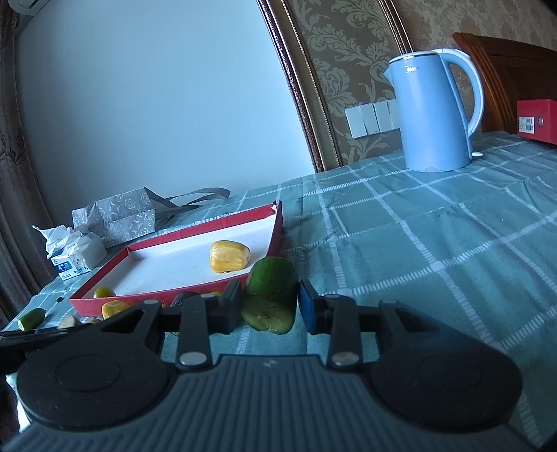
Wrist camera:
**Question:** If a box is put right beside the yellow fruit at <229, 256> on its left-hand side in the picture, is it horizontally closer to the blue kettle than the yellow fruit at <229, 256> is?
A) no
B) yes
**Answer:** A

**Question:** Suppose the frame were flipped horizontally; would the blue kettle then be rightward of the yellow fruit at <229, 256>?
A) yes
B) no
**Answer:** B

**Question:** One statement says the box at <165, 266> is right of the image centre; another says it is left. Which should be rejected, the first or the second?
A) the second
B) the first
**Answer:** B

